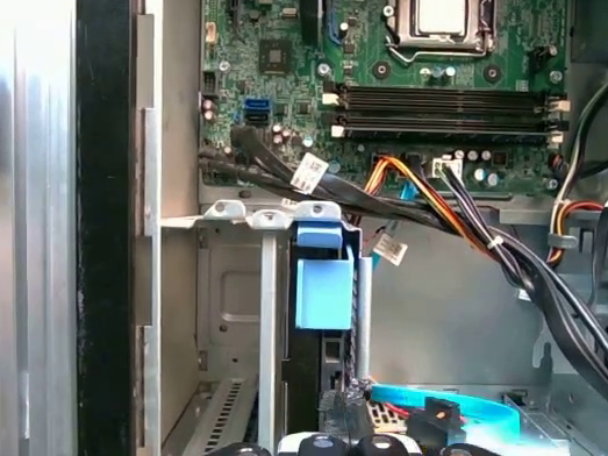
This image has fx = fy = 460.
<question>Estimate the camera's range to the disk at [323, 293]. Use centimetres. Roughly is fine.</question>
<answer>17 centimetres.</answer>
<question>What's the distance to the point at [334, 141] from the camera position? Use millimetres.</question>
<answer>309 millimetres.</answer>
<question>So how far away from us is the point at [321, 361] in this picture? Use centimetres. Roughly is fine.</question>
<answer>18 centimetres.</answer>
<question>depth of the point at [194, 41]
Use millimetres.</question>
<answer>298 millimetres.</answer>
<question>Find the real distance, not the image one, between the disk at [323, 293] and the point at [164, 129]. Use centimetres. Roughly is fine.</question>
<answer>13 centimetres.</answer>
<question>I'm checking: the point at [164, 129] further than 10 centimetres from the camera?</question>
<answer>Yes.</answer>
